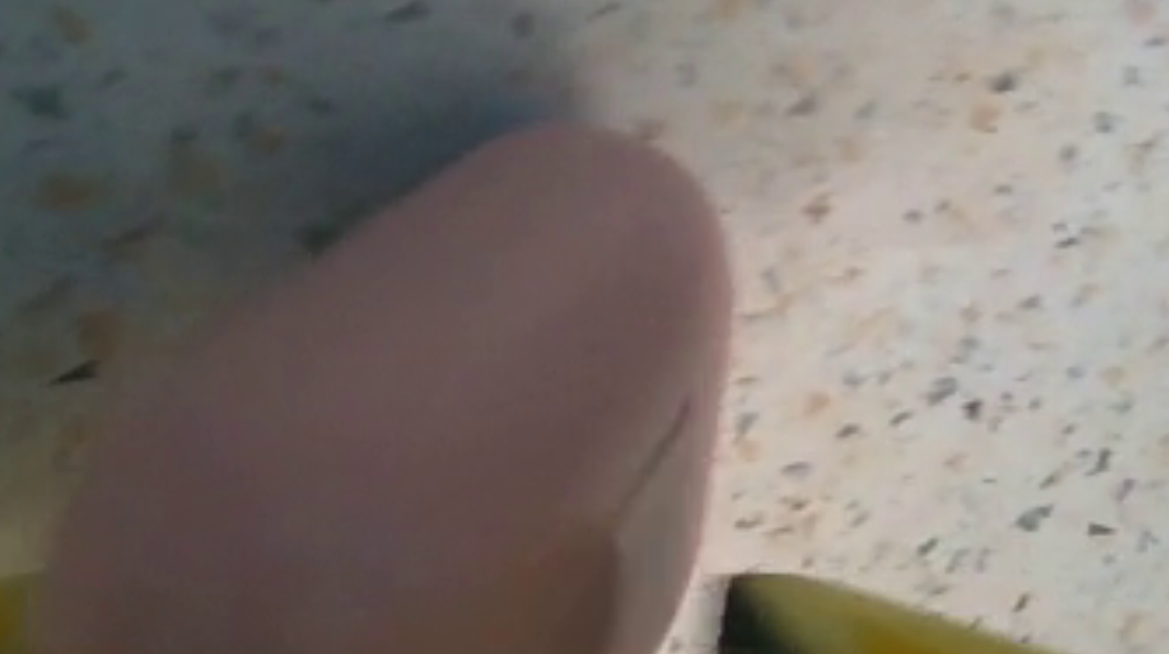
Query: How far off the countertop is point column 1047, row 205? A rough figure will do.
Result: It's 0 centimeters up.
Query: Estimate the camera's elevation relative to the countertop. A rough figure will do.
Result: It's 8 centimeters up.
